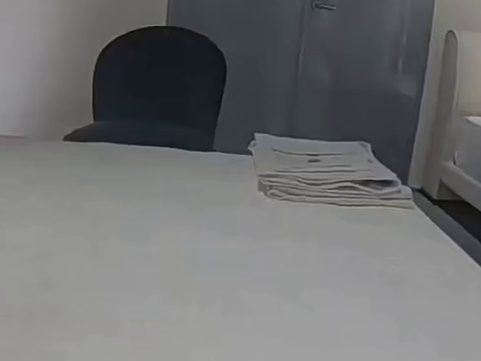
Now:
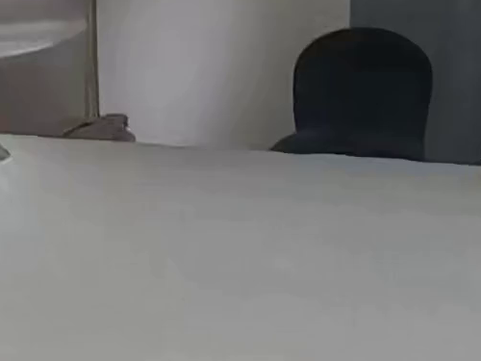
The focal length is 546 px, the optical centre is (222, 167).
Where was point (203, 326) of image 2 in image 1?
out of view
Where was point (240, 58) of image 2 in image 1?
[60, 54]
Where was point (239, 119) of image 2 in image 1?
[44, 111]
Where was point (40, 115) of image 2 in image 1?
out of view
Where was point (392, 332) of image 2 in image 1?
[77, 287]
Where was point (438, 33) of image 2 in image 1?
[252, 35]
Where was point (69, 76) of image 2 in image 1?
out of view
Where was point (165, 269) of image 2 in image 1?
out of view
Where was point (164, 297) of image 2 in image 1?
out of view
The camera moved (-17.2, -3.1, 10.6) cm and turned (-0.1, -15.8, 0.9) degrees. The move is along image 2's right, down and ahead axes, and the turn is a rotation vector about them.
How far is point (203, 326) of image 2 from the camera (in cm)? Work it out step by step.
Same point in image 1: out of view, so can't triangulate
Depth ≈ 56.1 cm
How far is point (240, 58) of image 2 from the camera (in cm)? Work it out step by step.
Same point in image 1: (60, 54)
Lens distortion: too large to triangulate
Depth ≈ 273.3 cm
